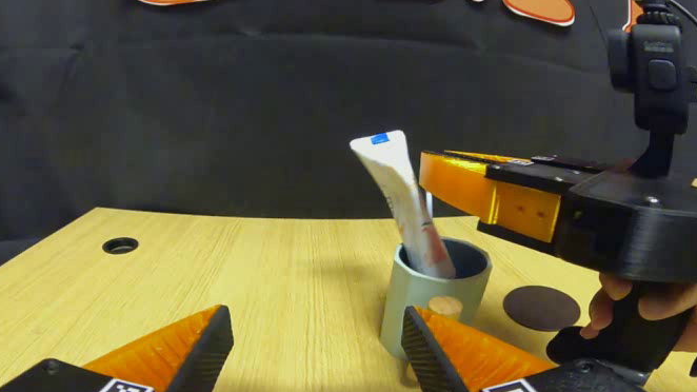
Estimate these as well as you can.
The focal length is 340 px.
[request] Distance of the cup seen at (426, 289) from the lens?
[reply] About 241 millimeters from the camera.
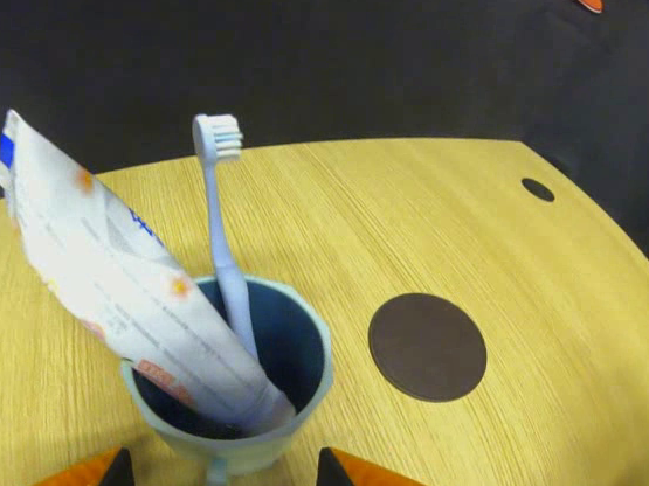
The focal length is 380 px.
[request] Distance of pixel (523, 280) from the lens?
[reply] About 354 millimeters from the camera.
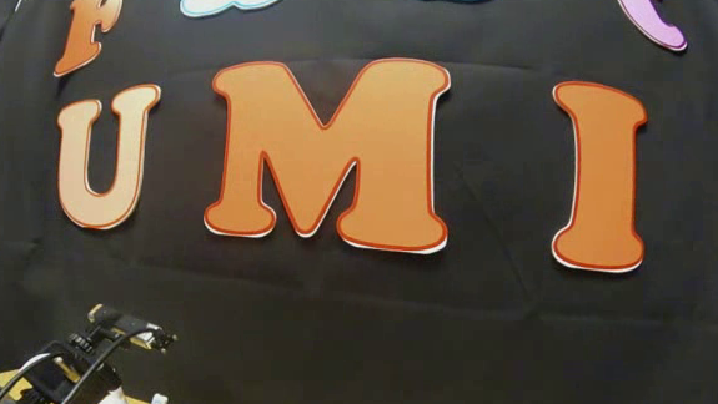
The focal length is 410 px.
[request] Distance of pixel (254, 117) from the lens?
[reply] About 578 millimeters from the camera.
